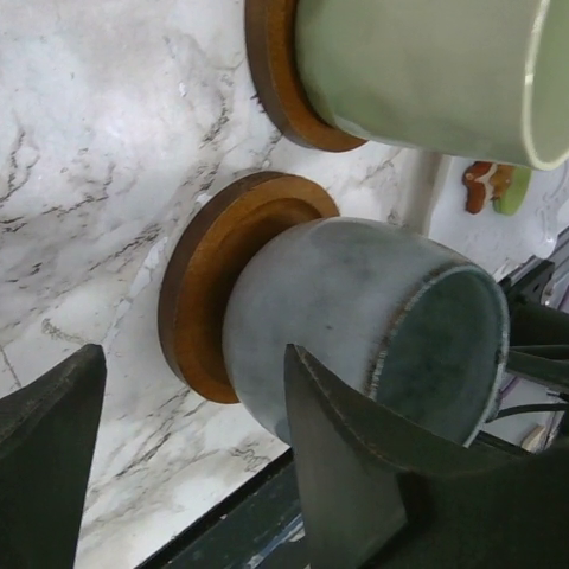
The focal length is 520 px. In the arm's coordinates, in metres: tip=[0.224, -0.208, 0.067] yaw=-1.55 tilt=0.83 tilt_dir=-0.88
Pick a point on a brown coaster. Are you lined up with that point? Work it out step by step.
Brown coaster: at (270, 202)
Spot straight below the gripper: (98, 297)
Offset right in the picture ~ 0.076 m
Offset up in the picture ~ 0.025 m
Picture right, in the arm's axes = (cos(yaw), sin(yaw)) = (cos(-1.55), sin(-1.55)) = (0.021, -1.000)
Picture up, in the arm's axes = (-sin(yaw), cos(yaw)) = (1.000, 0.021)
Move = offset right * picture right + offset up * picture up = 0.076 * (0.021, -1.000) + 0.025 * (1.000, 0.021) = (0.027, -0.075) m
New position = tip + move = (0.224, -0.208) + (0.027, -0.075) = (0.251, -0.283) m
Distance to move = sqrt(0.027**2 + (-0.075)**2) = 0.080 m
Lined up (within 0.02 m)? 0.080 >= 0.02, so no
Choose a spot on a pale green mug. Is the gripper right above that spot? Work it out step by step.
Pale green mug: at (466, 77)
Spot straight below the gripper: (98, 297)
Offset right in the picture ~ 0.078 m
Offset up in the picture ~ 0.074 m
Picture right, in the arm's axes = (cos(yaw), sin(yaw)) = (cos(-1.55), sin(-1.55)) = (0.021, -1.000)
Picture up, in the arm's axes = (-sin(yaw), cos(yaw)) = (1.000, 0.021)
Move = offset right * picture right + offset up * picture up = 0.078 * (0.021, -1.000) + 0.074 * (1.000, 0.021) = (0.076, -0.076) m
New position = tip + move = (0.224, -0.208) + (0.076, -0.076) = (0.300, -0.284) m
Distance to move = sqrt(0.076**2 + (-0.076)**2) = 0.107 m
Lined up (within 0.02 m)? 0.107 >= 0.02, so no
